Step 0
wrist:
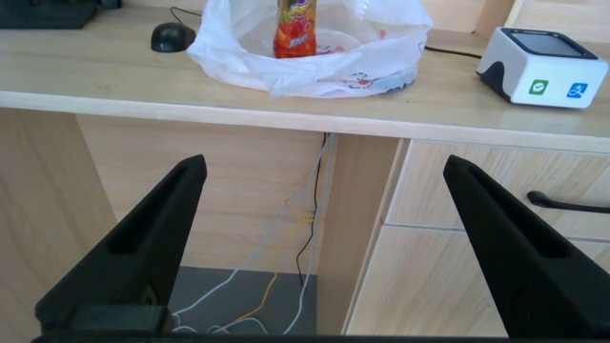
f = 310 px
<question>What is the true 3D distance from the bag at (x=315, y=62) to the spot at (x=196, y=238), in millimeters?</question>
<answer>1006</answer>
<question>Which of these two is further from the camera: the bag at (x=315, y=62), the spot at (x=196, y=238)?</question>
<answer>spot at (x=196, y=238)</answer>
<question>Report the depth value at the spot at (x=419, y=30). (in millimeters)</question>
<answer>448</answer>
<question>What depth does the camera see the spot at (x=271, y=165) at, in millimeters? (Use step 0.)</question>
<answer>915</answer>
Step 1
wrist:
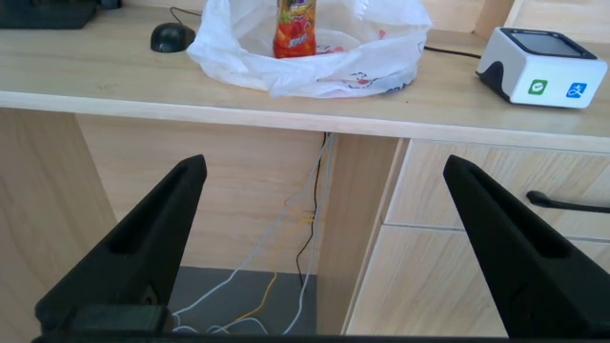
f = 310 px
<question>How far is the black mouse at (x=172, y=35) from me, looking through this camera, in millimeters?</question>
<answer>455</answer>
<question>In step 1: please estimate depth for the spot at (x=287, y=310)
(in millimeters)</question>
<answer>1116</answer>
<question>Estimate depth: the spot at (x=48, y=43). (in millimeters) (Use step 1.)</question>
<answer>463</answer>
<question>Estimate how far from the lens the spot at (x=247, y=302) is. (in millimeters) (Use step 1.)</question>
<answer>1128</answer>
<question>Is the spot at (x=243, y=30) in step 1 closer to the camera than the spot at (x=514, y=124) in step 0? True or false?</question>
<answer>false</answer>
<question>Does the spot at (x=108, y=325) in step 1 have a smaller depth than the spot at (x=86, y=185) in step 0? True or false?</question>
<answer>true</answer>
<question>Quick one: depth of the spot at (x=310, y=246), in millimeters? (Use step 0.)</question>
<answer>1118</answer>
